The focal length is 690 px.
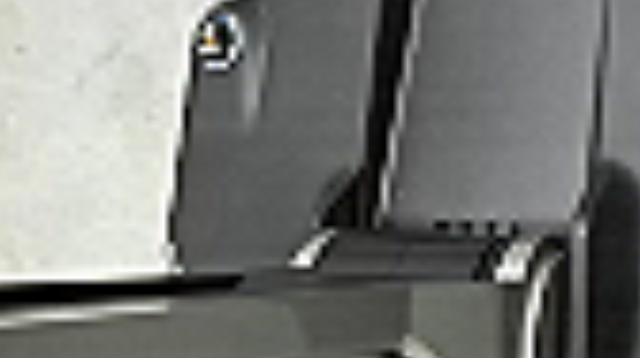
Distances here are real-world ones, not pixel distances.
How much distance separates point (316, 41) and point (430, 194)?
0.175 meters

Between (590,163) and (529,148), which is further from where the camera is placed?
(529,148)

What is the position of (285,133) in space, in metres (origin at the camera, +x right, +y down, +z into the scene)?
(-0.028, -0.039, 0.623)

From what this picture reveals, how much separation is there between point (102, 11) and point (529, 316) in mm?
1081

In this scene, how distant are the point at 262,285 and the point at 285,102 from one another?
1.084 ft

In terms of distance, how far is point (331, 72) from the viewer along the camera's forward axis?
0.603m

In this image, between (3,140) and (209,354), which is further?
(3,140)

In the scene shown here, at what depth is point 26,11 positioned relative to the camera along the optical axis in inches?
55.46

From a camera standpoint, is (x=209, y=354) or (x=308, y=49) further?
(x=308, y=49)

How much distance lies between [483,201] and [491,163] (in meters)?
0.031

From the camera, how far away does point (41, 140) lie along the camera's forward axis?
1.360 m

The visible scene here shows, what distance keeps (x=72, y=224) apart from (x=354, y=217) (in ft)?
2.842

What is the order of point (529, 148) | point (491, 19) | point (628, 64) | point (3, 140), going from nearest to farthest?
point (628, 64), point (529, 148), point (491, 19), point (3, 140)

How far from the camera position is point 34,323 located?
0.608 ft

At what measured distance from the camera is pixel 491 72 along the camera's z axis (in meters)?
0.550

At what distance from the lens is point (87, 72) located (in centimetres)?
128.5

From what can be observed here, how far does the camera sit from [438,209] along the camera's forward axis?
541 millimetres

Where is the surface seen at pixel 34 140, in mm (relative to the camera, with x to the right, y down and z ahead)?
(-517, -65, 1377)

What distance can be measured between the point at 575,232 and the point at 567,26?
0.195 metres

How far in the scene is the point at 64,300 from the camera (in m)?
0.245

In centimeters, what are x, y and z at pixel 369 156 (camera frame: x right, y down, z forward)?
(4.2, -1.8, 56.9)

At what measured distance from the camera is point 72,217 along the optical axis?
50.99 inches

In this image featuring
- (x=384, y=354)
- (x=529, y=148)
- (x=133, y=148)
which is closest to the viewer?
(x=384, y=354)
